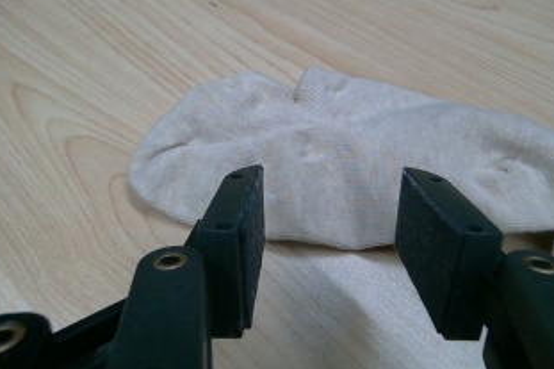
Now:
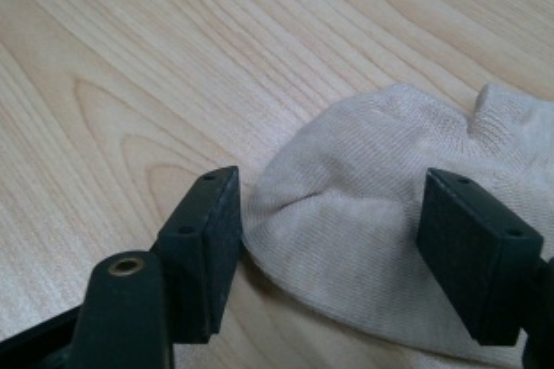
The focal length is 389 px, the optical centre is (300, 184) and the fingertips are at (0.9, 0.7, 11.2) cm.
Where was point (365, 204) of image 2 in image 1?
[215, 146]
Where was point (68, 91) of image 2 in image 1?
[7, 92]
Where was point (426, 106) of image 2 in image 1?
[261, 82]
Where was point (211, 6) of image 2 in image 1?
[123, 31]
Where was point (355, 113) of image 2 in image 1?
[210, 89]
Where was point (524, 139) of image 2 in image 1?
[333, 100]
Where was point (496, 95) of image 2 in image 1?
[312, 72]
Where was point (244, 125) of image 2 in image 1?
[141, 108]
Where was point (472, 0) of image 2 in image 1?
[323, 19]
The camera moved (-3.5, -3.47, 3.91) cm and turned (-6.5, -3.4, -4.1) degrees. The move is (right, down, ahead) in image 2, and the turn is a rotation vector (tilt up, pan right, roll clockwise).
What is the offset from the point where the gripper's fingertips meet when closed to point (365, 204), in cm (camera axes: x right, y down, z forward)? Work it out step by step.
Match in image 1: (215, 146)
Lens distortion: small
Without the rotation = (215, 146) rotated by (6.5, 3.4, 4.1) degrees = (242, 96)
Disparity in x = 242 - 365 = -123 px
Pixels from centre = 242 - 300 = -58 px
Depth = (focal length * move right - pixels from centre * move ahead) / disparity = (389 * (-3.5) - (-58) * 3.91) / (-123) = (-1361.5 - (-226.78)) / (-123) = -1134.72 / (-123) = 9.2 cm
Right of the camera = (x - centre x) * depth / focal length = (365 - 300) * 9.2 / 389 = 1.5 cm
Down from the camera = (y - centre y) * depth / focal length = (204 - 184) * 9.2 / 389 = 0.5 cm
From the fingertips = (right, down, depth) - fingertips = (1.5, 0.5, 9.2) - (0.9, 0.7, 11.2) = (0.6, -0.2, -2.0) cm
Between the fingers? yes
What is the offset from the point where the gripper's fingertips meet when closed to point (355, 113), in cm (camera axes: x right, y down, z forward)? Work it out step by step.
Match in image 1: (210, 89)
Lens distortion: small
Without the rotation = (210, 89) rotated by (6.5, 3.4, 4.1) degrees = (240, 37)
Disparity in x = 240 - 355 = -115 px
Pixels from centre = 240 - 300 = -60 px
Depth = (focal length * move right - pixels from centre * move ahead) / disparity = (389 * (-3.5) - (-60) * 3.91) / (-115) = (-1361.5 - (-234.6)) / (-115) = -1126.9 / (-115) = 9.8 cm
Right of the camera = (x - centre x) * depth / focal length = (355 - 300) * 9.8 / 389 = 1.4 cm
Down from the camera = (y - centre y) * depth / focal length = (113 - 184) * 9.8 / 389 = -1.8 cm
From the fingertips = (right, down, depth) - fingertips = (1.4, -1.8, 9.8) - (0.9, 0.7, 11.2) = (0.5, -2.5, -1.4) cm
Between the fingers? no
